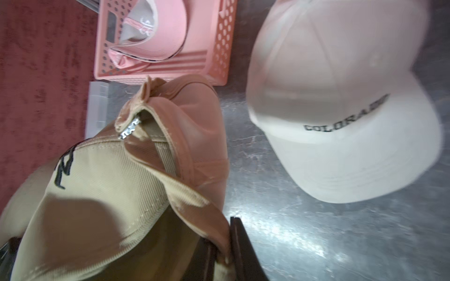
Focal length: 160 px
Suppose someone pokes the beige fabric at x=136, y=190 so it slides right in the picture; does it go away from the centre or toward the centre of the frame?
Toward the centre.
If you pull the cap at x=341, y=108 toward the centre of the photo, on which side of it are you, right or left?
Left.
